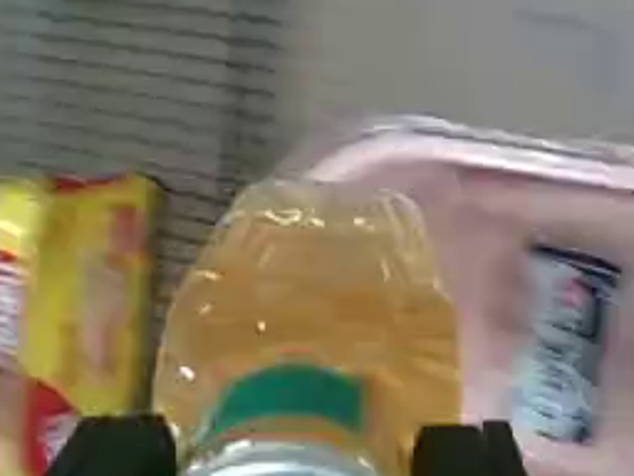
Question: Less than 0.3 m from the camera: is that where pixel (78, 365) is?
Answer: no

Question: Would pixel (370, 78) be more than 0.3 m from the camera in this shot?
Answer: yes

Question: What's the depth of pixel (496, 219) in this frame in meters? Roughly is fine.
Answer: 0.48 m

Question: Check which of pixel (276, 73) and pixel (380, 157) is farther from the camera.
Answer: pixel (276, 73)

